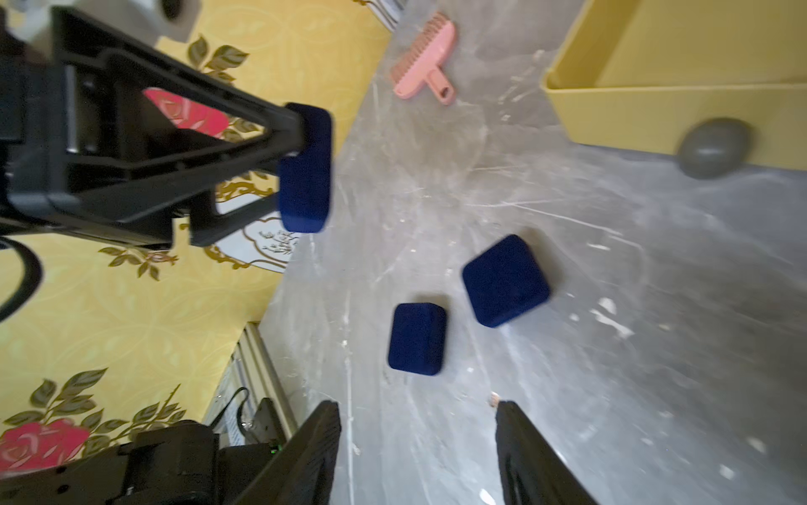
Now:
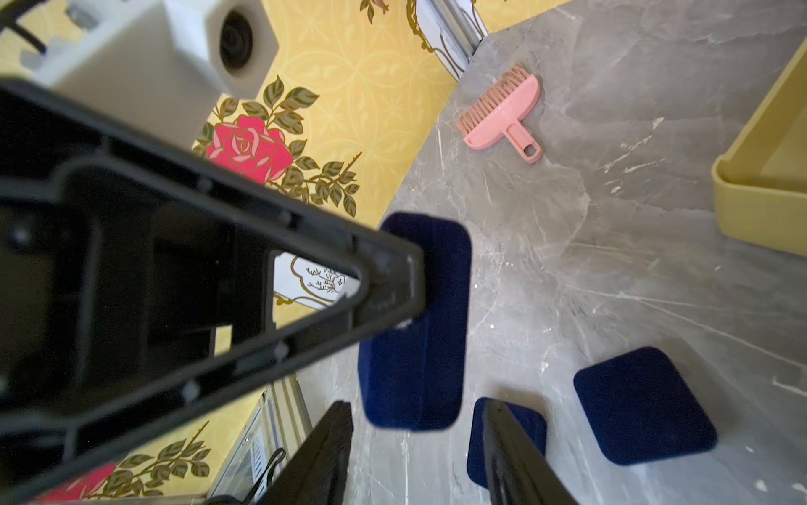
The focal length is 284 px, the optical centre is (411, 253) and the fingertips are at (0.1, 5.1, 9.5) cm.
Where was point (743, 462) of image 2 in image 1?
[565, 305]
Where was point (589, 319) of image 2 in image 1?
[481, 228]
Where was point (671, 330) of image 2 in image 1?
[532, 222]
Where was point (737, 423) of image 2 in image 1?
[564, 279]
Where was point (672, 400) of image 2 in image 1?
[519, 268]
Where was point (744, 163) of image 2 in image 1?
[568, 73]
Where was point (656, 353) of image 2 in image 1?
[515, 238]
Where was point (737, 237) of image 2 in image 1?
[578, 141]
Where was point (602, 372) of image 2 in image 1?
[479, 260]
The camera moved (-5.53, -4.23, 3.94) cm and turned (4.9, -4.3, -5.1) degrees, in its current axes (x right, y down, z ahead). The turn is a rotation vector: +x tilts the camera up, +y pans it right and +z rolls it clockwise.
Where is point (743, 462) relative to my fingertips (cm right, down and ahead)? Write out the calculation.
Same point in image 1: (565, 305)
Lens distortion: small
Corrected for the turn = (565, 305) rotated by (-4.9, 4.3, 5.1) degrees = (591, 349)
Disparity in x = 591 − 743 = -152 px
Pixels from centre = 591 − 411 = 180 px
Depth = (focal length × move right − pixels from centre × move ahead) / disparity = (284 × (-5.53) − 180 × 3.94) / (-152) = (-1570.52 − 709.2) / (-152) = -2279.72 / (-152) = 15.0 cm
Right of the camera ≈ 17.6 cm
Down from the camera ≈ 10.4 cm
Offset = (right, down, depth) − fingertips = (17.6, 10.4, 15.0) − (0.1, 5.1, 9.5) = (17.5, 5.3, 5.5) cm
Between the fingers? no
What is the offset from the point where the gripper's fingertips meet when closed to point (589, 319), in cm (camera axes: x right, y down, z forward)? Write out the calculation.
Same point in image 1: (481, 228)
Lens distortion: small
Corrected for the turn = (481, 228) rotated by (-4.9, 4.3, 5.1) degrees = (505, 259)
Disparity in x = 505 − 589 = -84 px
Pixels from centre = 505 − 411 = 94 px
Depth = (focal length × move right − pixels from centre × move ahead) / disparity = (284 × (-5.53) − 94 × 3.94) / (-84) = (-1570.52 − 370.36) / (-84) = -1940.88 / (-84) = 23.1 cm
Right of the camera ≈ 14.5 cm
Down from the camera ≈ 5.0 cm
Offset = (right, down, depth) − fingertips = (14.5, 5.0, 23.1) − (0.1, 5.1, 9.5) = (14.4, -0.1, 13.6) cm
Between the fingers? no
